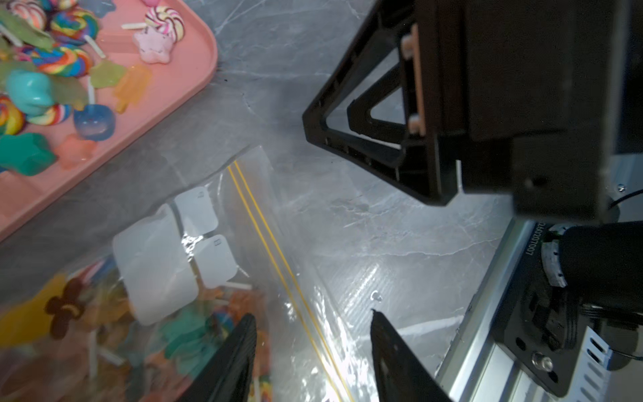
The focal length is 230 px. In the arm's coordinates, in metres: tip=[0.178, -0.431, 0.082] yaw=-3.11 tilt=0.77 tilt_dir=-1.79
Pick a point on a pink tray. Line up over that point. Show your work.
Pink tray: at (166, 86)
Spot straight below the gripper: (293, 302)
Offset right in the image ~ -0.095 m
Offset up in the image ~ 0.138 m
Image right, in the arm's axes = (cos(yaw), sin(yaw)) = (cos(-3.11), sin(-3.11)) = (-1.000, -0.032)
Image up, in the arm's axes = (-sin(yaw), cos(yaw)) = (0.032, -1.000)
Move = offset right * image right + offset up * image up = -0.095 * (-1.000, -0.032) + 0.138 * (0.032, -1.000) = (0.099, -0.135) m
Goal = tip + move = (0.178, -0.431) + (0.099, -0.135) = (0.277, -0.566) m
Length of the move = sqrt(0.099**2 + (-0.135)**2) = 0.167 m
Lined up before the move (within 0.02 m)? 0.167 >= 0.02, so no
